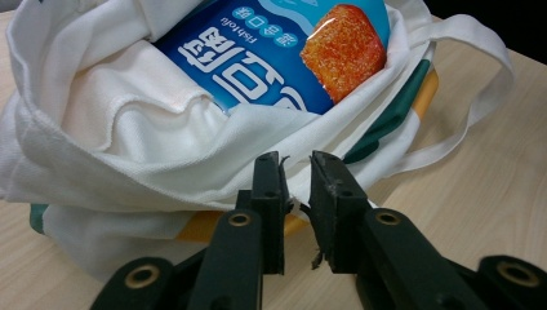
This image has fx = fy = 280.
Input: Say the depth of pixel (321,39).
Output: About 8.2in from the camera.
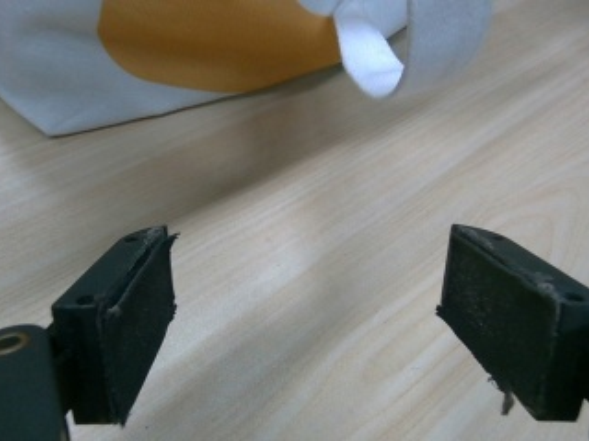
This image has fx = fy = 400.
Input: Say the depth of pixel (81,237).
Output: About 5.7in from the camera.
